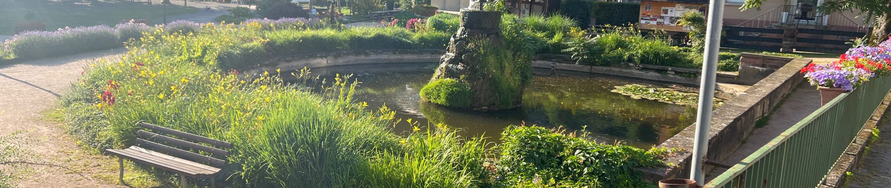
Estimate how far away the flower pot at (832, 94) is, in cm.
750.4
